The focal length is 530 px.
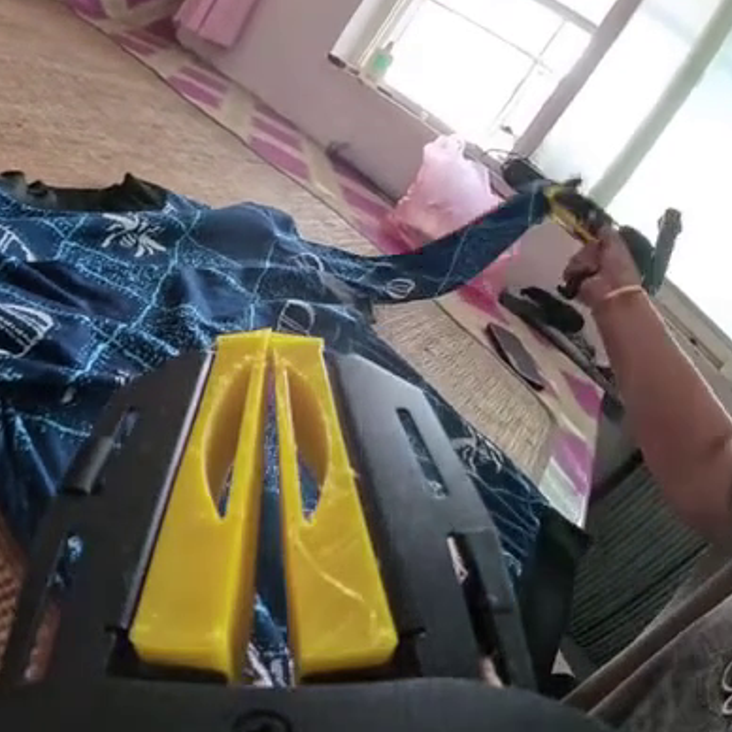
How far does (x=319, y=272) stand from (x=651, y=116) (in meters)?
1.73

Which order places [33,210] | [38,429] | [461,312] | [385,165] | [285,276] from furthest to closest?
1. [385,165]
2. [461,312]
3. [285,276]
4. [33,210]
5. [38,429]

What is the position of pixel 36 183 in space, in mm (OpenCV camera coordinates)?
(-419, -234, 578)

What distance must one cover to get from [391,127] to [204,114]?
2.763 ft

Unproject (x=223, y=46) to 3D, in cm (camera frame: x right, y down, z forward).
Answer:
(-62.4, -148.9, 215.7)

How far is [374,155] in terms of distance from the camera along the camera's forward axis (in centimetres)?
201.4

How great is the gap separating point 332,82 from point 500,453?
1.81 meters

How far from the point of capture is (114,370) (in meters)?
0.42

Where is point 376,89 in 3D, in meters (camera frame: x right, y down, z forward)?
(0.068, -1.094, 1.971)

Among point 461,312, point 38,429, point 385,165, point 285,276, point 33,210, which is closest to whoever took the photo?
point 38,429

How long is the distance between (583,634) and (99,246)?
78.40 inches

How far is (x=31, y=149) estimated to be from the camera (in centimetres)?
64.9

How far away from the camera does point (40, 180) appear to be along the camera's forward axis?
60.7 cm

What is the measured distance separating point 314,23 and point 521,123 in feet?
3.19

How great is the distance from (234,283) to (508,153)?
60.99 inches

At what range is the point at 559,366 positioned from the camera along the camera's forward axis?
1.54 meters

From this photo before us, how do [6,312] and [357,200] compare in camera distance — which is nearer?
[6,312]

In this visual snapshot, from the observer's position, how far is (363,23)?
198.1cm

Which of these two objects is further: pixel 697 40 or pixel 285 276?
pixel 697 40

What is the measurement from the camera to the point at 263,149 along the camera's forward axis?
144.3cm

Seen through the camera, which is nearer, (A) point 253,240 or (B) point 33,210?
(B) point 33,210

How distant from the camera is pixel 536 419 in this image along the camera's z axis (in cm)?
107.4

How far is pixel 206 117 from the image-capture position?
1.36 metres
